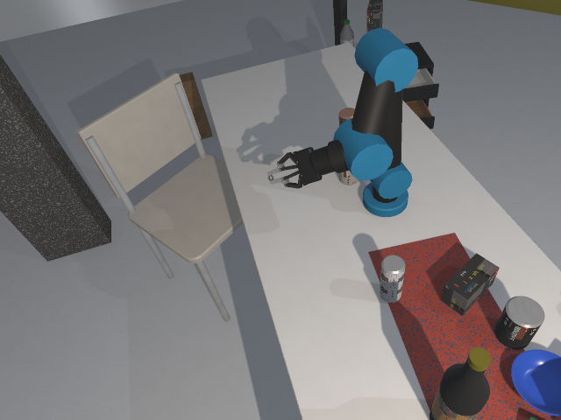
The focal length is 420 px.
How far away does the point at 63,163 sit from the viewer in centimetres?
190.4

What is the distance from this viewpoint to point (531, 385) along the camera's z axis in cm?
84.1

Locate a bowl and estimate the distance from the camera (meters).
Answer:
(548, 382), 0.839 meters

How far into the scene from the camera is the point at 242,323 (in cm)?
178.1

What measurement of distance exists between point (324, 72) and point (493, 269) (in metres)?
1.17

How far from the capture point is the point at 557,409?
798 mm

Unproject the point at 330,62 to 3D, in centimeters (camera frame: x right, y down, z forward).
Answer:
(22.2, -66.0, 185.8)

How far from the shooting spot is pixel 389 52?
2.770 feet

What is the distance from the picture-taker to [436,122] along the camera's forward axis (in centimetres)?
251.2

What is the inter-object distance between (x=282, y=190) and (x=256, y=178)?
0.11m

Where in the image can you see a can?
(392, 278)

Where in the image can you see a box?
[469,283]

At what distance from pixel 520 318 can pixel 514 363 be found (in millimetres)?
99

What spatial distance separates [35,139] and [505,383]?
1.80 metres

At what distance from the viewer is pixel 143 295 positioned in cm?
195.4

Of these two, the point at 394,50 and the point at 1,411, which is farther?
the point at 1,411

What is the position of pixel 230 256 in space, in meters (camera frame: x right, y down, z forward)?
(-0.241, 0.225, 2.033)

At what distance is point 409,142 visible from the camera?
55.86 inches

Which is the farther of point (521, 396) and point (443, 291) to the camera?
point (443, 291)

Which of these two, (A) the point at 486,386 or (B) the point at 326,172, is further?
(B) the point at 326,172
